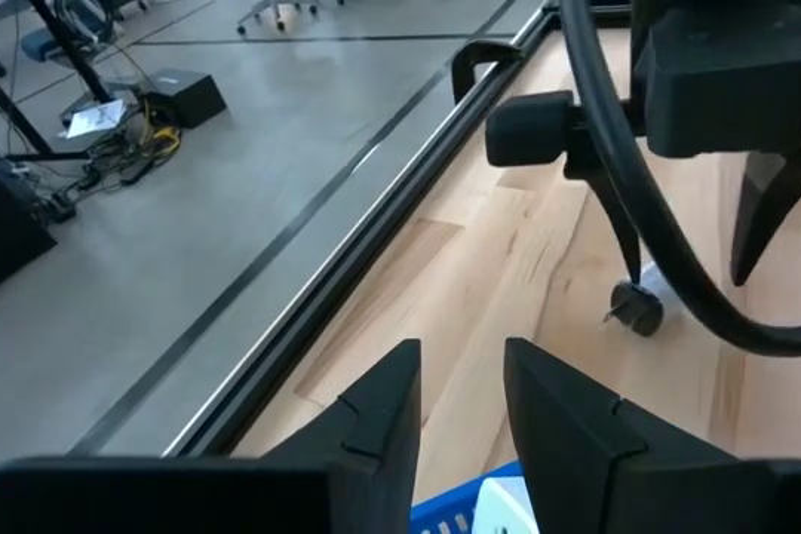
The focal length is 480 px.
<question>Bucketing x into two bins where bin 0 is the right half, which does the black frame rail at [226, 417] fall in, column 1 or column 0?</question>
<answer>column 1</answer>
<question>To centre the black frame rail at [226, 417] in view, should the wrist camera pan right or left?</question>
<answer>left</answer>
